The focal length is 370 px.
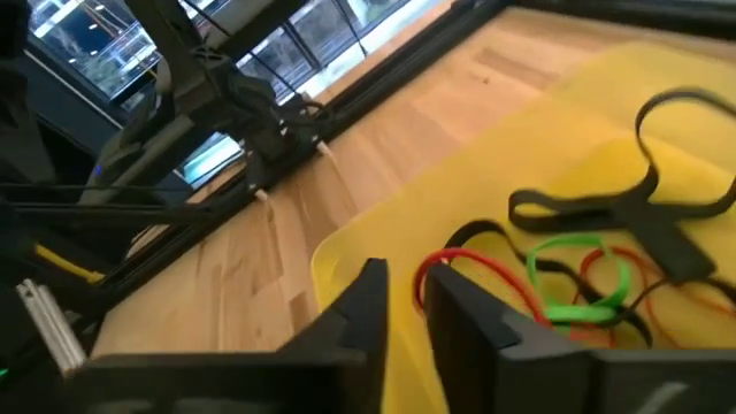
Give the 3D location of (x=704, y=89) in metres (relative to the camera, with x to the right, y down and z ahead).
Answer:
(0.221, -0.080, 0.248)

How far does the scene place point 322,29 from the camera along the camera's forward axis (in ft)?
10.488

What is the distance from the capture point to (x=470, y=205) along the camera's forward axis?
28.8cm

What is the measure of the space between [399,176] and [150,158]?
635 millimetres

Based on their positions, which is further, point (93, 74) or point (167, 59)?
point (93, 74)

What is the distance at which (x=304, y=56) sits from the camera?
3.279 meters

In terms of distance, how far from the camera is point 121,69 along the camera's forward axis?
2.927 meters

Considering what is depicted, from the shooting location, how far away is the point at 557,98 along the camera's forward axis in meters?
0.331

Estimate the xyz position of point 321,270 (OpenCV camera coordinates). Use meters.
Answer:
(-0.037, 0.043, 0.257)

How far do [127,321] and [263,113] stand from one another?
33.7 centimetres

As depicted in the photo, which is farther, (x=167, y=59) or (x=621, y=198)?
(x=167, y=59)

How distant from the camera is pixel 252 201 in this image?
52.8cm

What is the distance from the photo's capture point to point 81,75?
2.770 metres

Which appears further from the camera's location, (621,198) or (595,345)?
(621,198)

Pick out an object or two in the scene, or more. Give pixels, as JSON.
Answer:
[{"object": "red band", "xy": [472, 267]}]

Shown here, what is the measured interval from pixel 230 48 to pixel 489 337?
862mm

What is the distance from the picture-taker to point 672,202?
0.703 ft

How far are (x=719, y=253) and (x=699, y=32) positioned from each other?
0.655 feet
